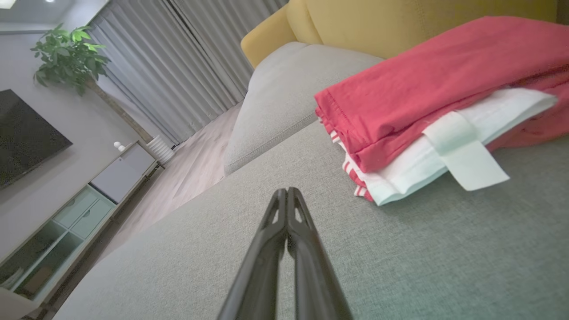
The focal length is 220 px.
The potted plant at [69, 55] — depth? 230.9 centimeters
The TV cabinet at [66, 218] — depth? 169.0 centimeters
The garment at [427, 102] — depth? 16.7 centimeters
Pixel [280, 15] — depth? 226.8 centimeters
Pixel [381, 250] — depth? 15.6 centimeters
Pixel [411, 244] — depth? 14.8 centimeters
